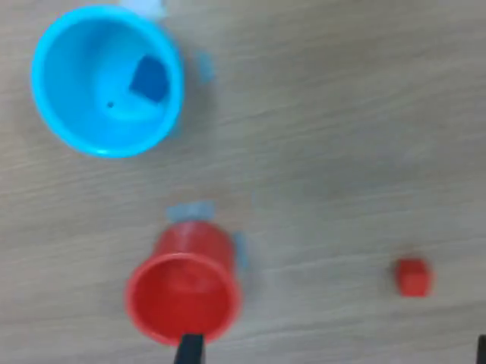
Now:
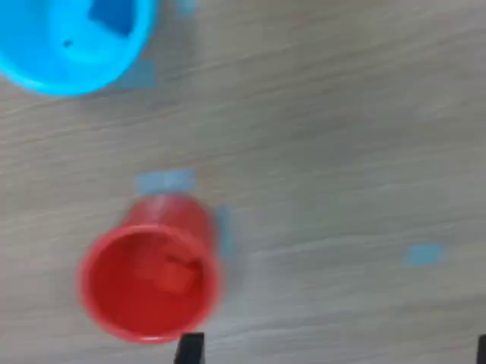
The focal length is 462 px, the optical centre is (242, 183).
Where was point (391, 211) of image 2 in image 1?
[384, 233]
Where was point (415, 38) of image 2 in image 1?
[398, 93]
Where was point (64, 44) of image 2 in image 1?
[107, 105]
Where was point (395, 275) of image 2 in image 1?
[389, 286]
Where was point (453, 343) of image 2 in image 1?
[442, 342]
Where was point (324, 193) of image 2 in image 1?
[326, 219]
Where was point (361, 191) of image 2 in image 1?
[357, 217]
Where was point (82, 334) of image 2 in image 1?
[124, 337]
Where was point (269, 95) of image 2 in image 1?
[276, 140]
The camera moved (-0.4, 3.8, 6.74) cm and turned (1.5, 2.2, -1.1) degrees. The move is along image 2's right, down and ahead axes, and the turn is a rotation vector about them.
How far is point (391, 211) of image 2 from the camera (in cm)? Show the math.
Match in image 1: (384, 233)
Lens distortion: small
Without the rotation = (384, 233) rotated by (-1.5, -2.2, 1.1) degrees = (364, 247)
Shift in y = 247 - 211 = 36 px
Pixels from centre = 247 - 183 = 64 px
Depth = (focal length * move down - pixels from centre * move ahead) / shift = (462 * 3.8 - 64 * 6.74) / 36 = (1755.6 - 431.36) / 36 = 1324.24 / 36 = 36.8 cm
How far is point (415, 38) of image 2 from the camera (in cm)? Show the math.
Match in image 1: (398, 93)
Lens distortion: small
Without the rotation = (398, 93) rotated by (-1.5, -2.2, 1.1) degrees = (379, 109)
Shift in y = 109 - 38 = 71 px
Pixels from centre = 109 - 183 = -74 px
Depth = (focal length * move down - pixels from centre * move ahead) / shift = (462 * 3.8 - (-74) * 6.74) / 71 = (1755.6 - (-498.76)) / 71 = 2254.36 / 71 = 31.8 cm
